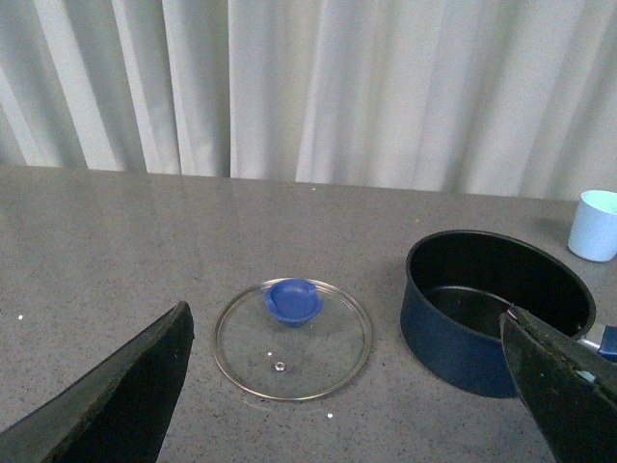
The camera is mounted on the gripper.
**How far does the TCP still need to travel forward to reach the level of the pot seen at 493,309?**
approx. 10.6 in

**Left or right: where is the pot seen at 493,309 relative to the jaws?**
right

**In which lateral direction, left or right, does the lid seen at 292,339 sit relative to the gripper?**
left

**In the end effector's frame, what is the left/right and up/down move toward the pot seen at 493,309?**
right: 8.3 in; down: 9.0 in

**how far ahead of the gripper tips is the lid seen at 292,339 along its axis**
approx. 8.9 in

